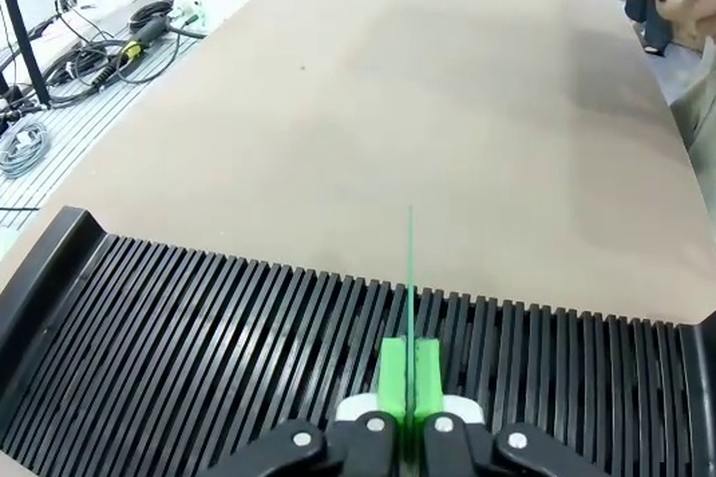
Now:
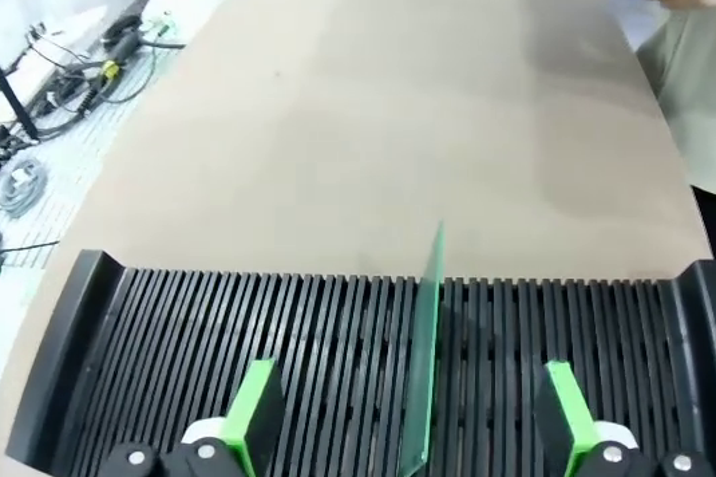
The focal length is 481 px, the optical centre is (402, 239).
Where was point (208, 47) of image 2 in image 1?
[234, 38]
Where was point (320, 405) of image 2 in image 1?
[290, 411]
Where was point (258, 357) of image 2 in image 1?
[230, 347]
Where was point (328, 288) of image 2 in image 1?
[320, 286]
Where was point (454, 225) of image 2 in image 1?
[465, 242]
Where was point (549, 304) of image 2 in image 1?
[562, 335]
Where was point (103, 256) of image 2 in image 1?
[86, 216]
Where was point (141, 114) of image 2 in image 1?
[155, 89]
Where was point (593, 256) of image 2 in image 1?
[611, 293]
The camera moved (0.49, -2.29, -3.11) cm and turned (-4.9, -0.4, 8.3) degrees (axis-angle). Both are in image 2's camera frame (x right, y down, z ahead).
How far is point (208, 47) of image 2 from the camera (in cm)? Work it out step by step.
Same point in image 1: (234, 38)
Lens distortion: too large to triangulate
Depth ≈ 60.1 cm
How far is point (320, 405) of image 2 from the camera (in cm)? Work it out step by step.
Same point in image 1: (290, 411)
Lens distortion: too large to triangulate
Depth ≈ 27.0 cm
